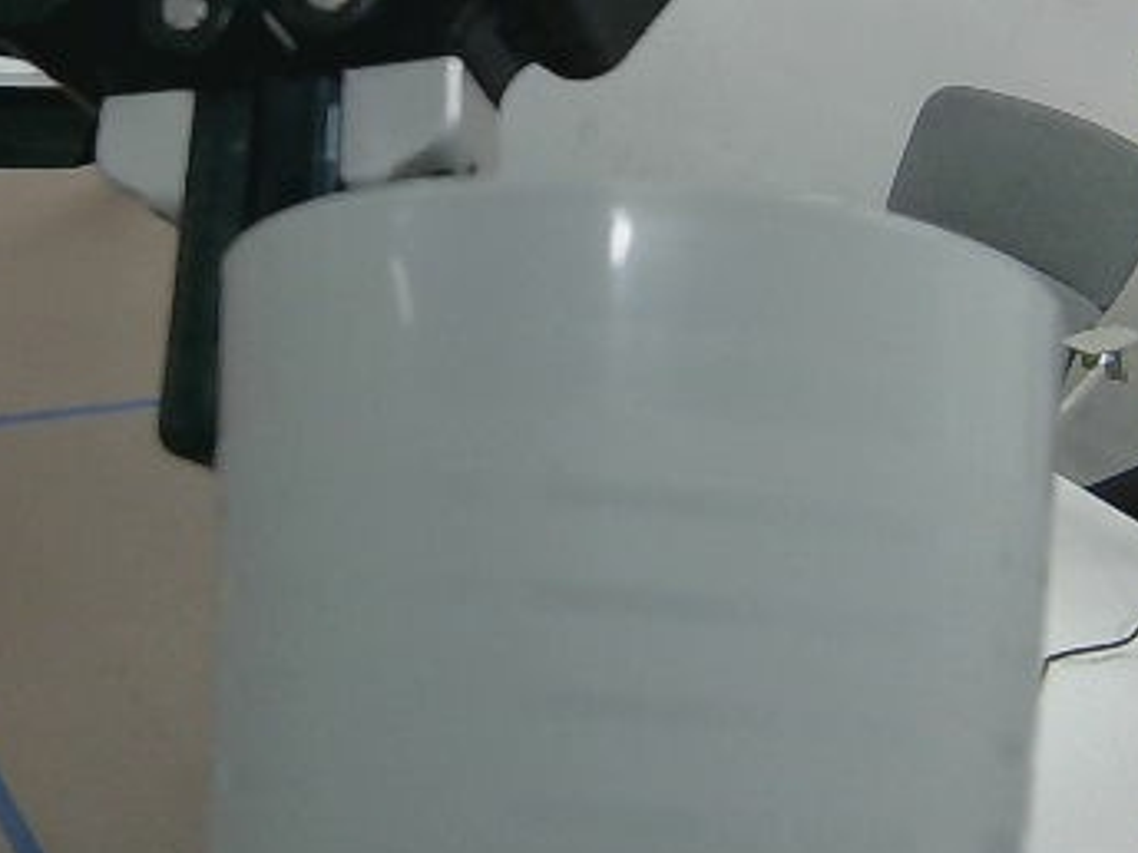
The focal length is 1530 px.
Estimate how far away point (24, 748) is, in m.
0.67
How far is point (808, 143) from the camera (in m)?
3.15
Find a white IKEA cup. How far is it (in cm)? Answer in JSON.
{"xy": [636, 504], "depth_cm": 11.1}
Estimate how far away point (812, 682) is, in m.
0.11
